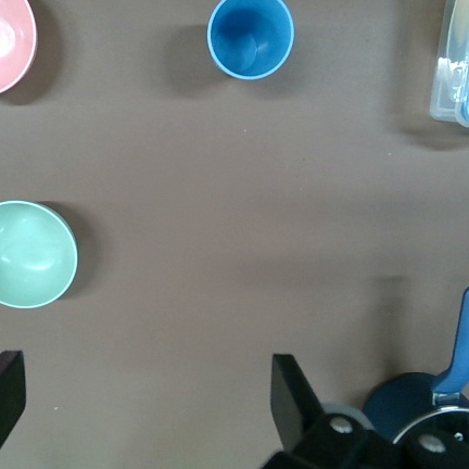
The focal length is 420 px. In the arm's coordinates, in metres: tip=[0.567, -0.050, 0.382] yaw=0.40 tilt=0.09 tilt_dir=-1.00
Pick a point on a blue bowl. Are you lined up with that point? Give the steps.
Blue bowl: pixel (250, 24)
Spot straight below the gripper: (163, 196)
Gap right in the picture ≈ 0.101 m
Gap up in the picture ≈ 0.201 m
Picture right, in the arm's axes = (cos(yaw), sin(yaw)) = (cos(0.40), sin(0.40)) = (0.921, 0.389)
Picture up, in the arm's axes = (-sin(yaw), cos(yaw)) = (-0.389, 0.921)
Move = gap right * picture right + gap up * picture up = 0.101 * (0.921, 0.389) + 0.201 * (-0.389, 0.921) = (0.015, 0.224) m
Goal = tip + move = (0.567, -0.050) + (0.015, 0.224) = (0.582, 0.174) m
Length of the move = sqrt(0.015^2 + 0.224^2) = 0.225 m
Lined up (within 0.02 m)? 0.225 >= 0.02, so no
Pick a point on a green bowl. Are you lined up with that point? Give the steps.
Green bowl: pixel (18, 249)
Spot straight below the gripper: (163, 196)
Gap right in the picture ≈ -0.190 m
Gap up in the picture ≈ -0.064 m
Picture right, in the arm's axes = (cos(yaw), sin(yaw)) = (cos(0.40), sin(0.40)) = (0.921, 0.389)
Picture up, in the arm's axes = (-sin(yaw), cos(yaw)) = (-0.389, 0.921)
Move = gap right * picture right + gap up * picture up = -0.190 * (0.921, 0.389) + (-0.064) * (-0.389, 0.921) = (-0.150, -0.133) m
Goal = tip + move = (0.567, -0.050) + (-0.150, -0.133) = (0.417, -0.183) m
Length of the move = sqrt((-0.150)^2 + (-0.133)^2) = 0.200 m
Lined up (within 0.02 m)? 0.200 >= 0.02, so no
